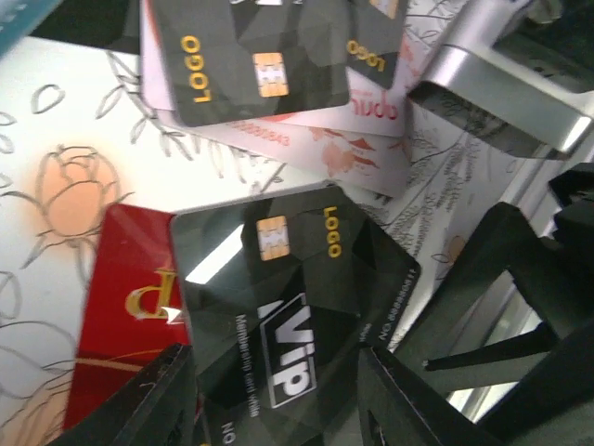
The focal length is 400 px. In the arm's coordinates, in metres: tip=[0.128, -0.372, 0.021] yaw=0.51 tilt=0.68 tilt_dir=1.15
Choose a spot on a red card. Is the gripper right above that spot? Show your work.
Red card: at (134, 324)
Where the gripper would land: (250, 349)
Error right in the image ≈ -0.029 m
Error up in the image ≈ 0.012 m
Image right, in the arm's axes = (cos(yaw), sin(yaw)) = (cos(0.51), sin(0.51)) = (0.873, 0.488)
Image up, in the arm's axes = (-sin(yaw), cos(yaw)) = (-0.488, 0.873)
Move = error right × image right + error up × image up = -0.029 × (0.873, 0.488) + 0.012 × (-0.488, 0.873) = (-0.031, -0.004) m
Goal = tip + move = (0.128, -0.372) + (-0.031, -0.004) = (0.097, -0.376) m
Distance to move = √((-0.031)² + (-0.004)²) = 0.031 m
Lined up (within 0.02 m)? 0.031 ≥ 0.02, so no
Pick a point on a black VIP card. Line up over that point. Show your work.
Black VIP card: at (297, 276)
Where the gripper would land: (250, 349)
Error right in the image ≈ 0.016 m
Error up in the image ≈ 0.018 m
Image right, in the arm's axes = (cos(yaw), sin(yaw)) = (cos(0.51), sin(0.51)) = (0.873, 0.488)
Image up, in the arm's axes = (-sin(yaw), cos(yaw)) = (-0.488, 0.873)
Move = error right × image right + error up × image up = 0.016 × (0.873, 0.488) + 0.018 × (-0.488, 0.873) = (0.005, 0.024) m
Goal = tip + move = (0.128, -0.372) + (0.005, 0.024) = (0.133, -0.348) m
Distance to move = √(0.005² + 0.024²) = 0.025 m
Lined up to begin with (within 0.02 m)? 0.025 ≥ 0.02, so no
